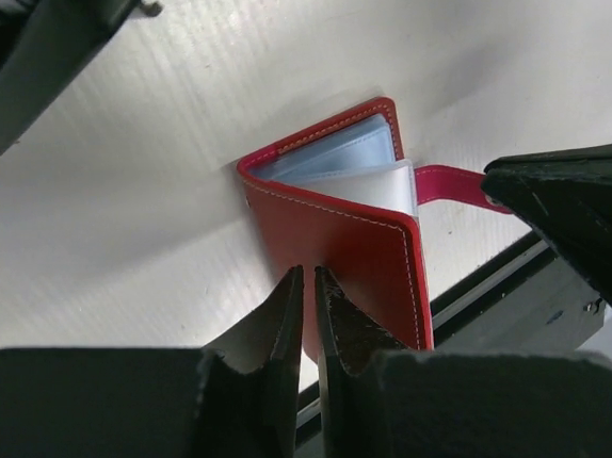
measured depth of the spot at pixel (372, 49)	0.172 meters
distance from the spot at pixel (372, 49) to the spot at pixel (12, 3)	0.129 meters
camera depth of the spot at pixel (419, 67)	0.188 meters
